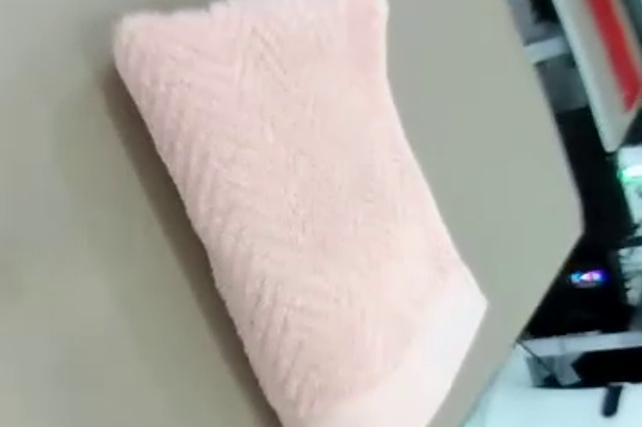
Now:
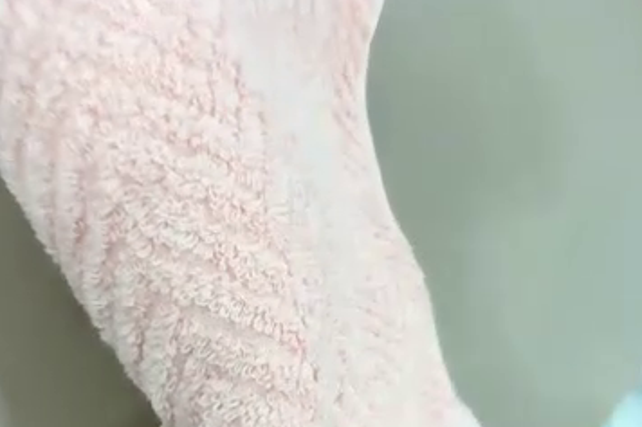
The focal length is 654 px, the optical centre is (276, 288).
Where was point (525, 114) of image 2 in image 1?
hidden
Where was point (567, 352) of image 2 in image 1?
hidden
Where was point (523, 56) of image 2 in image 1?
hidden
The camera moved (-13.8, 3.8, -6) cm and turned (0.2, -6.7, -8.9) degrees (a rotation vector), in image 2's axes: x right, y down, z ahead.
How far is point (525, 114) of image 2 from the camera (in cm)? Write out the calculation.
Match in image 1: hidden, so can't triangulate
Estimated depth: about 44.8 cm
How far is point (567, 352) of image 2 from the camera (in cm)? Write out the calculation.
Match in image 1: hidden, so can't triangulate
Estimated depth: about 47.4 cm
